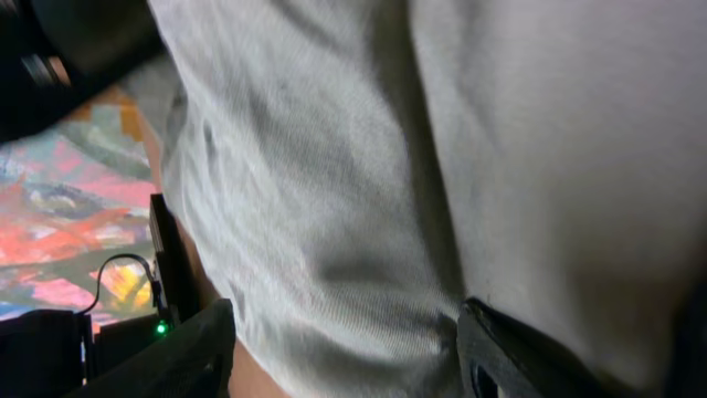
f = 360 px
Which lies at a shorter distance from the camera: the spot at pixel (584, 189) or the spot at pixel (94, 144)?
The spot at pixel (584, 189)
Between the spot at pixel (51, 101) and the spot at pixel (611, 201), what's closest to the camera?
The spot at pixel (611, 201)
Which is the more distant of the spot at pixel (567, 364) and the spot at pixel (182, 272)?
The spot at pixel (182, 272)
